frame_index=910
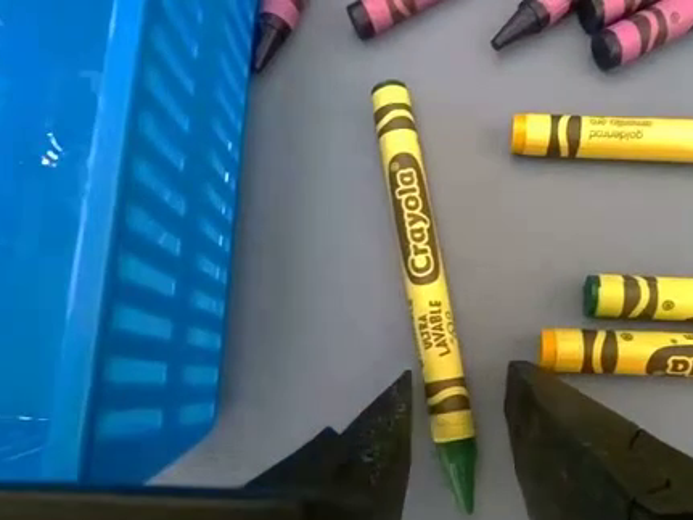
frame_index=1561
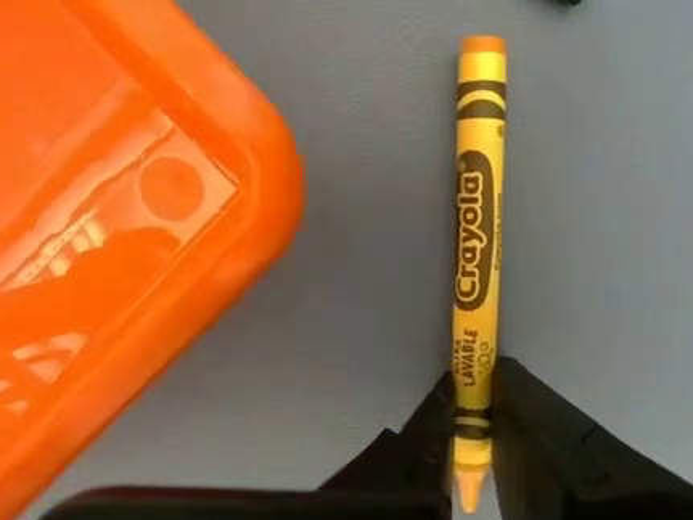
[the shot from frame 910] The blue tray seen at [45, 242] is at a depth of 12.3 centimeters.
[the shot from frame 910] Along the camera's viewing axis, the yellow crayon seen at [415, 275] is 10.8 centimeters out.
